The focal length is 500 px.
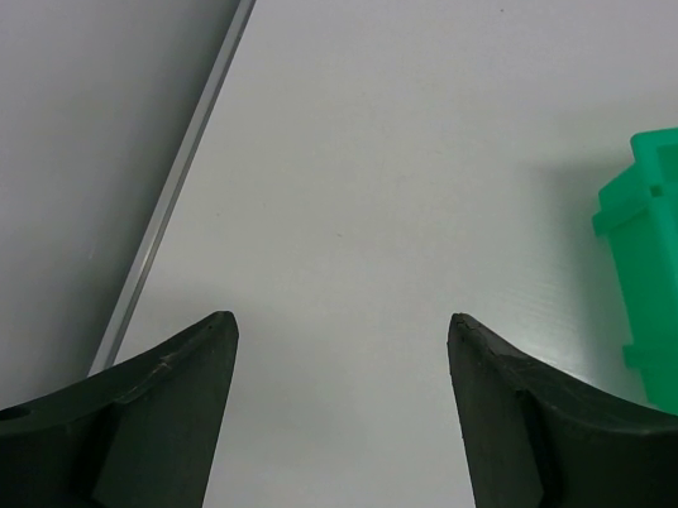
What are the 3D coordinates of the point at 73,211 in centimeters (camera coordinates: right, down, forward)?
(-21.8, -3.5, 41.4)

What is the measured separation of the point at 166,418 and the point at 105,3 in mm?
383

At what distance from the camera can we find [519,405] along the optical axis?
8.2cm

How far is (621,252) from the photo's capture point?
1.027 ft

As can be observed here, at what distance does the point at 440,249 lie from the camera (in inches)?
13.65

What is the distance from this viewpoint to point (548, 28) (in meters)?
0.377

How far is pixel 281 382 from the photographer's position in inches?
13.27

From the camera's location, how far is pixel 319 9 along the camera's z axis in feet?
1.324

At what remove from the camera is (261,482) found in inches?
12.72

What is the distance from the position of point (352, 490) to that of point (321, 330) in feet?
0.349

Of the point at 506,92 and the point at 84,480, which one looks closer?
the point at 84,480

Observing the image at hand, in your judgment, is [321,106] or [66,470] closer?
[66,470]

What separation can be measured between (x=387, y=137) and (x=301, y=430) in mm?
219

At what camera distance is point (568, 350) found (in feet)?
1.049

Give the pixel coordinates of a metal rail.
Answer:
[176,185]

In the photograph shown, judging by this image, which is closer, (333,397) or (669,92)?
(333,397)

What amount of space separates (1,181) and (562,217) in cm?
38.9

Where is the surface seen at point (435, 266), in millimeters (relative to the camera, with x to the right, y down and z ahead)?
(68, 9, 344)
